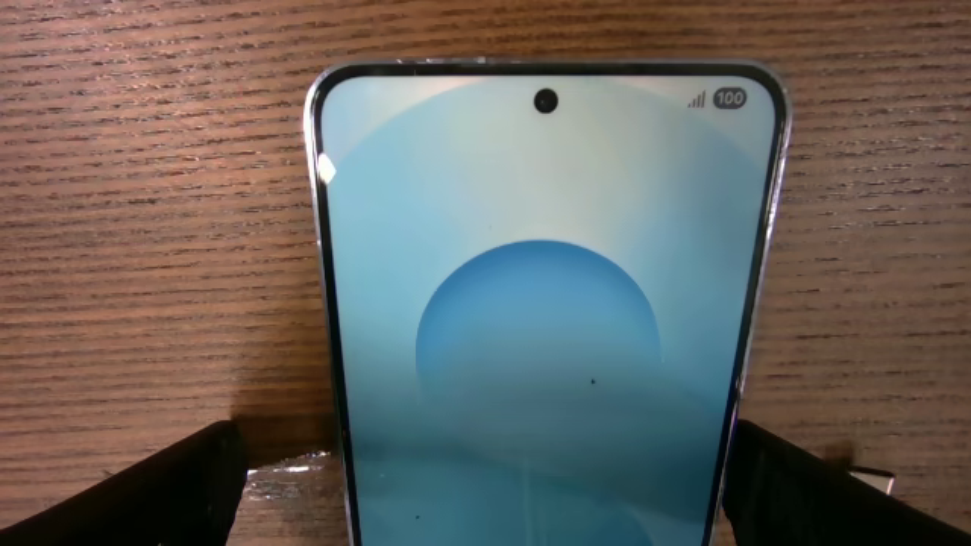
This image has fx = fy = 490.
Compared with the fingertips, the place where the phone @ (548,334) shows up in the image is higher.
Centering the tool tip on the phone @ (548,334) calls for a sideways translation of 1.1 cm to the right.
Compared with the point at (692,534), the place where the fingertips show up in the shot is higher.
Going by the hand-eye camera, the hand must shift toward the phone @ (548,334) up.
